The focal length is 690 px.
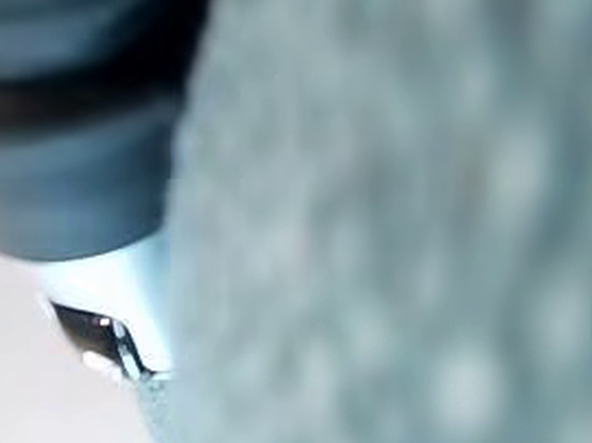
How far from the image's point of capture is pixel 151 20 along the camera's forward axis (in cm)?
7.2

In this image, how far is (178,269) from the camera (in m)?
0.065

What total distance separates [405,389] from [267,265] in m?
0.015

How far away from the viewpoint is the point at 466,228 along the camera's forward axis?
4.4 cm

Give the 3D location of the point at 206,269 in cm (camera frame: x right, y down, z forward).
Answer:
(-0.8, 0.4, 6.1)

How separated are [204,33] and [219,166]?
0.055 feet

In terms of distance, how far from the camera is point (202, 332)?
0.204 feet

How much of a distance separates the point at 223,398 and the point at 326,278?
0.055ft

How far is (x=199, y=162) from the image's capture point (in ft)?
0.195

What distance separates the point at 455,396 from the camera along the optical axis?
0.204ft

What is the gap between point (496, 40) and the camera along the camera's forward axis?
8.1cm

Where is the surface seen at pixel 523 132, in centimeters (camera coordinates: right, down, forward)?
(2.7, -1.1, 8.2)

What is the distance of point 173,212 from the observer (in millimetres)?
64

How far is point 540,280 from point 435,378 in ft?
0.034

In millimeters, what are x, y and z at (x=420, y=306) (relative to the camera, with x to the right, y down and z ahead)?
(8, 6, 47)

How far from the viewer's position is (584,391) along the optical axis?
67 millimetres

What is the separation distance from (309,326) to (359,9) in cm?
2.4
